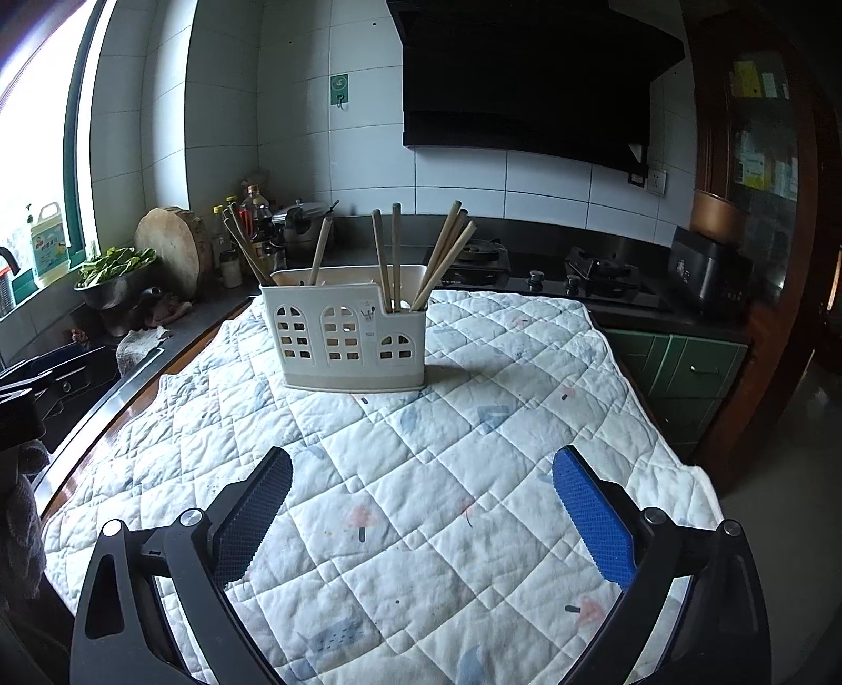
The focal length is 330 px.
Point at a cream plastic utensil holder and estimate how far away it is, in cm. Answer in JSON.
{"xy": [334, 334], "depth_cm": 36.1}
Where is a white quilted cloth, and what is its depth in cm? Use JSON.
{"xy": [422, 550], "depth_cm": 23.0}
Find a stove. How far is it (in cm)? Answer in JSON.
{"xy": [585, 276], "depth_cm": 86.5}
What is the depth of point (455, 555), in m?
0.225
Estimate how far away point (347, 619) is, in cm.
17.4
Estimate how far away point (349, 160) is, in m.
1.033
